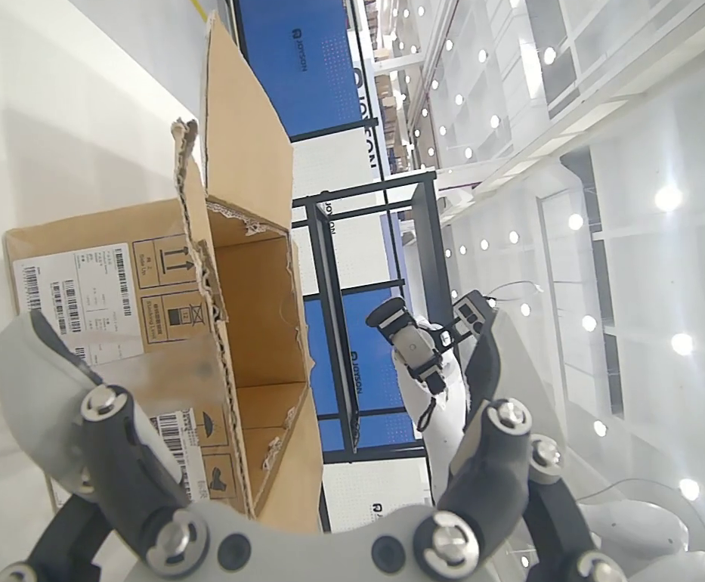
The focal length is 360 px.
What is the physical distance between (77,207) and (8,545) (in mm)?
273

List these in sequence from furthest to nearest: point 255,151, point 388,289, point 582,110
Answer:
point 582,110 > point 388,289 > point 255,151

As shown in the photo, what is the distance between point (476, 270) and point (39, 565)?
6.028 meters

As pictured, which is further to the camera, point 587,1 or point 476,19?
point 476,19

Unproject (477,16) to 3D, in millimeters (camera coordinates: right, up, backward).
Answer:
(1546, 3371, -4506)

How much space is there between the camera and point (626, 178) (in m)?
4.180

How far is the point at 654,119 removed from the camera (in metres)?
3.919

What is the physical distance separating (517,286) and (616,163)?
6.316ft

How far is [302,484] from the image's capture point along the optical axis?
0.388m

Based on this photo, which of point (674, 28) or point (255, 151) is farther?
point (674, 28)

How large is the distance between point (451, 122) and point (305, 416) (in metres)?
5.187

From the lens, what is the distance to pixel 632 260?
415.8cm

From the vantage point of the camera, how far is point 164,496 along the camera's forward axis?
0.209 ft

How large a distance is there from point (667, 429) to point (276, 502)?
5.576 metres

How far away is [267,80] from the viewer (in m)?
3.230

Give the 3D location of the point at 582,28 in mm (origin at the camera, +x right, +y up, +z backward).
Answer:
(2433, 2763, -3888)

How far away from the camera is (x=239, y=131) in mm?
287

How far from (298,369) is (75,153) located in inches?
15.06

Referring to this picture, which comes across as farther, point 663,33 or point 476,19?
point 476,19

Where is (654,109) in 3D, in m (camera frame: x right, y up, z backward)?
(3.166, 1.900, -3.909)

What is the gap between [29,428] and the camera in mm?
66

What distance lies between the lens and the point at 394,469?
3.283 metres

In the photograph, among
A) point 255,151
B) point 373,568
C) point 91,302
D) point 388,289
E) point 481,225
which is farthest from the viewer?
point 481,225
